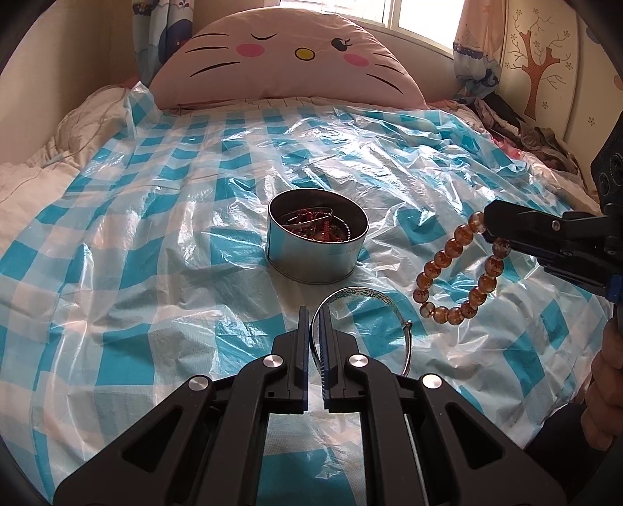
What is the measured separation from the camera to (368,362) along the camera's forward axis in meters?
0.077

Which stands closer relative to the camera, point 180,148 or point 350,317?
point 350,317

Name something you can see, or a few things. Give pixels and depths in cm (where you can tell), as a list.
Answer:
- round metal tin (316, 249): 19.6 cm
- large pink cat-face pillow (280, 66): 65.3 cm
- silver bangle (366, 297)
- blue checked plastic sheet (155, 241): 22.1 cm

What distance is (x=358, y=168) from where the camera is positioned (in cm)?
37.9

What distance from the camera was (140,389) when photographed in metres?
0.114

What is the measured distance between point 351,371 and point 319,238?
0.562ft

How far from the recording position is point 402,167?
0.368m

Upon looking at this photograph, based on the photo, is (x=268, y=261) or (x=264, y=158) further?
(x=264, y=158)

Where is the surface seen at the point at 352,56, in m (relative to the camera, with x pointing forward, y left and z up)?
(0.668, -0.162, 0.745)

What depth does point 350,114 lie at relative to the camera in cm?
67.9

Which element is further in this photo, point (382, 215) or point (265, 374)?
point (382, 215)

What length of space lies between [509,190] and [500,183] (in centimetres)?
3.3

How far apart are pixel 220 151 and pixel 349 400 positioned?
48.9cm

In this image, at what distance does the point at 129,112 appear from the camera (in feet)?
1.290

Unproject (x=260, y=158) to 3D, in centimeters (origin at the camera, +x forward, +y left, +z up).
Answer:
(37.9, 8.4, 16.1)

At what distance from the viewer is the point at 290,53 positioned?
63.0cm

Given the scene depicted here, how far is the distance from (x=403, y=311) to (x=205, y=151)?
1.555 feet

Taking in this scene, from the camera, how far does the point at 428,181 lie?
364mm
